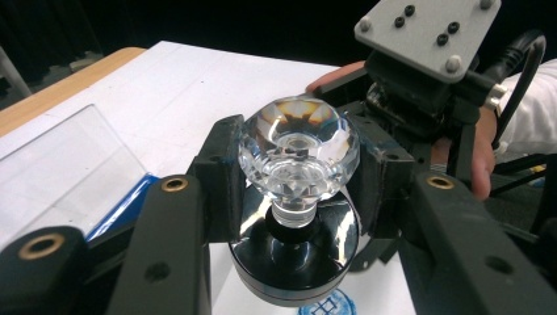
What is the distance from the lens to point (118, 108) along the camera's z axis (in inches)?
16.09

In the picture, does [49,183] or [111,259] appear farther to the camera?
[49,183]

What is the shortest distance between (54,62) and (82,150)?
2.09 meters

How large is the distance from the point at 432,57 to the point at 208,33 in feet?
3.06

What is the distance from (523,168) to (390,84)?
1.37 meters

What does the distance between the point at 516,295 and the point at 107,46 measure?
152.5cm

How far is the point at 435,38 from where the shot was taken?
0.12 metres

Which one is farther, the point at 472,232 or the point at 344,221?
the point at 344,221

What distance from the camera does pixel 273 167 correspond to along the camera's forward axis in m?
0.08

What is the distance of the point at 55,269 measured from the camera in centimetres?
5.1

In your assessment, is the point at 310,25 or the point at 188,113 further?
the point at 310,25

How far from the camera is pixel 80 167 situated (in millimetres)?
249

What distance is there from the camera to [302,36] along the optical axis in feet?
2.51

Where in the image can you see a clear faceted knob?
(298, 148)

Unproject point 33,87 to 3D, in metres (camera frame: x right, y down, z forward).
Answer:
(-1.450, -0.418, 1.671)

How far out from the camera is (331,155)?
80mm

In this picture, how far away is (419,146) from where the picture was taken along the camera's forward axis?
164 mm

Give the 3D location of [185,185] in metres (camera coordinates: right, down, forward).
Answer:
(-0.025, 0.007, 0.076)
